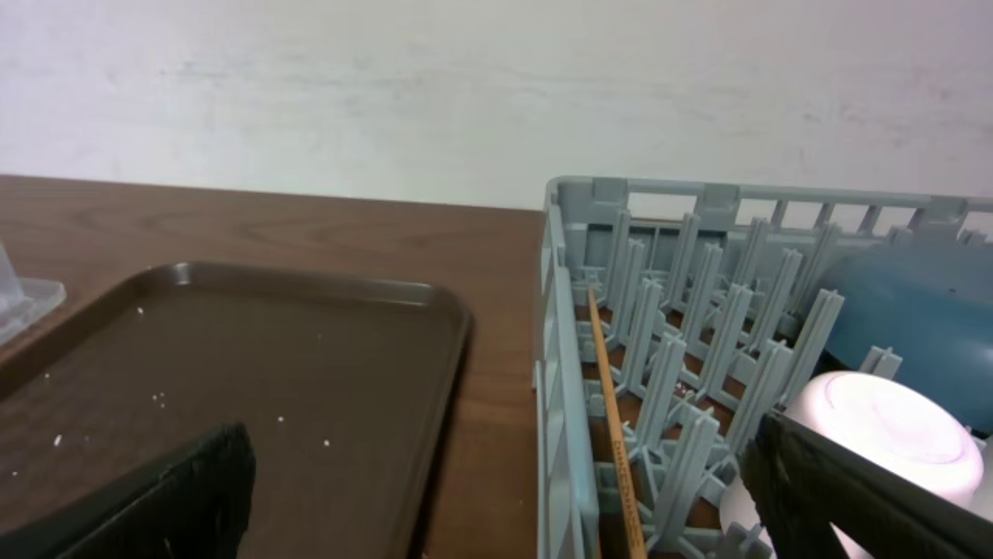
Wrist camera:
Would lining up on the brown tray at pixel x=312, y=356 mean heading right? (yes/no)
No
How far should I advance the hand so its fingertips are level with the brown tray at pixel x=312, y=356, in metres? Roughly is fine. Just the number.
0.24
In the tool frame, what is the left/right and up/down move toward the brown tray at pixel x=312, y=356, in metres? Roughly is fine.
left 0.13 / down 0.14
